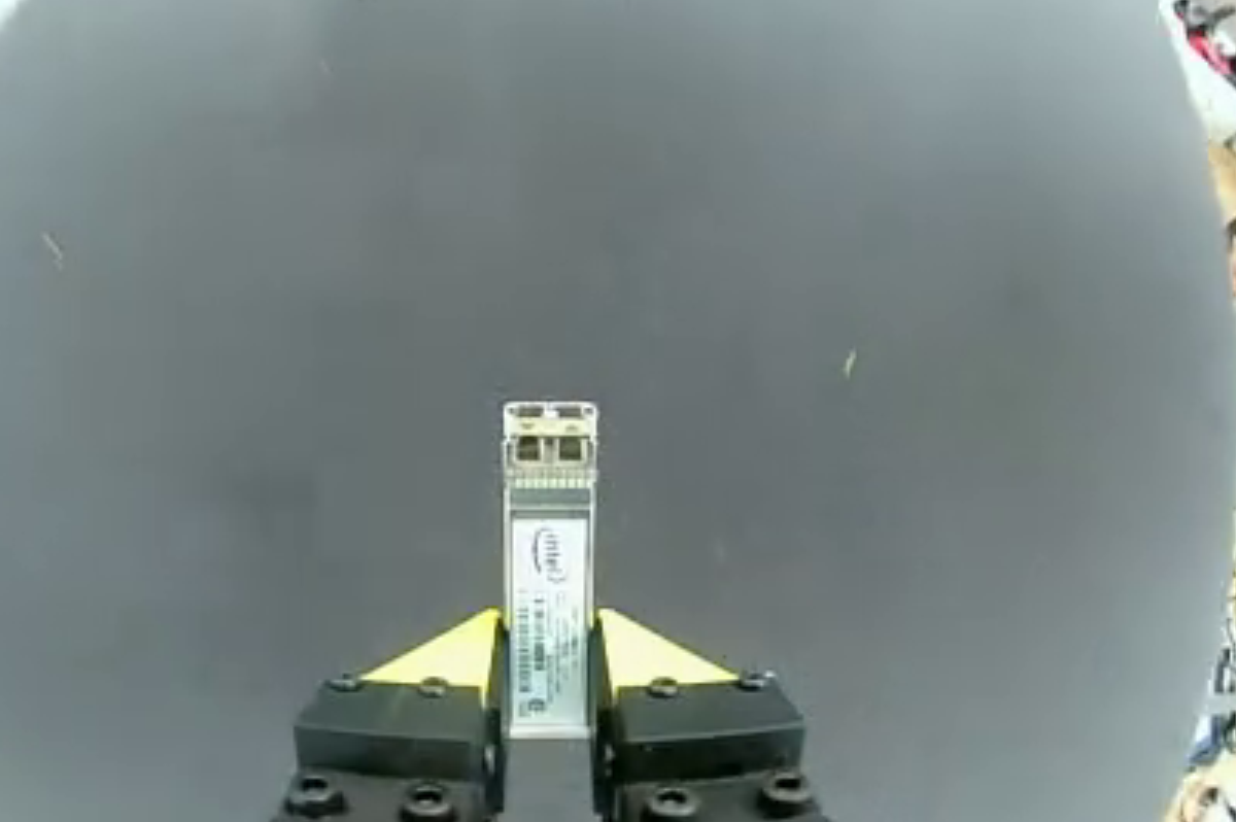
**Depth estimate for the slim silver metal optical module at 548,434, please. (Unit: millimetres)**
104 millimetres.

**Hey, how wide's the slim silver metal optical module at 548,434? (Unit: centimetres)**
1.4 centimetres.

